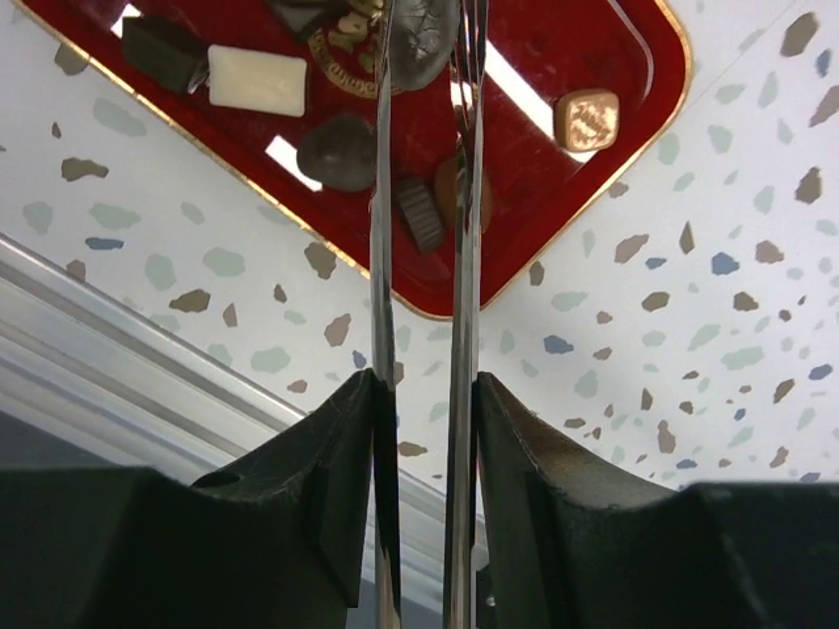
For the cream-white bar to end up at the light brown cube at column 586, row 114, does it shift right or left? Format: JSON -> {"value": "right"}
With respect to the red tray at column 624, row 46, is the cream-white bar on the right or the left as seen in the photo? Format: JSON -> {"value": "left"}
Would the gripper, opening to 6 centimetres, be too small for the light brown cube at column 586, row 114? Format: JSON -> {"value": false}
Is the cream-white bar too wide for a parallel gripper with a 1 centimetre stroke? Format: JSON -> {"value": true}
